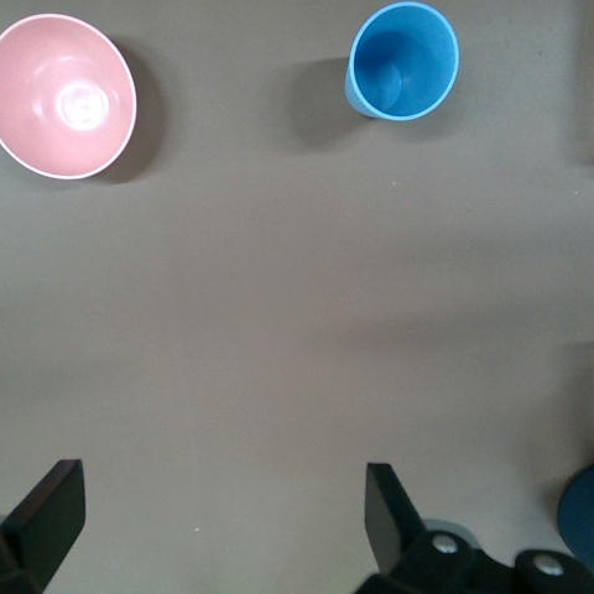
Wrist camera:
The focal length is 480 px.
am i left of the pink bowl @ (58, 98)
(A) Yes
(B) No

(B)

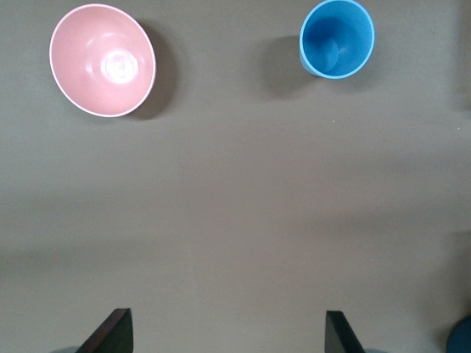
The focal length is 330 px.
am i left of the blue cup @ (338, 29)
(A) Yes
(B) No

(A)

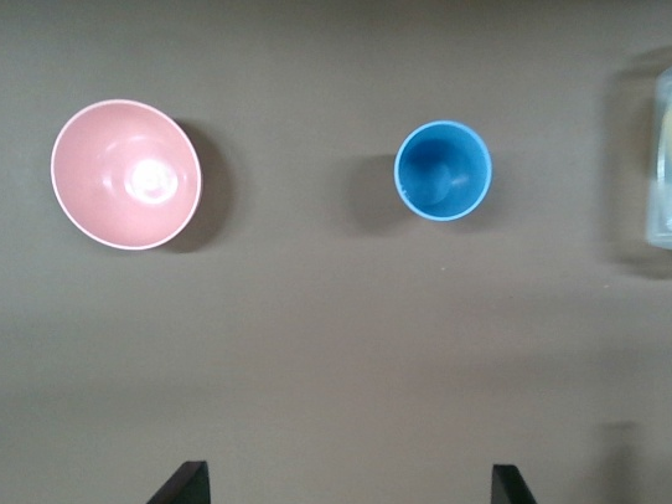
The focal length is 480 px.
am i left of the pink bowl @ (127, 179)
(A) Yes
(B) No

(B)

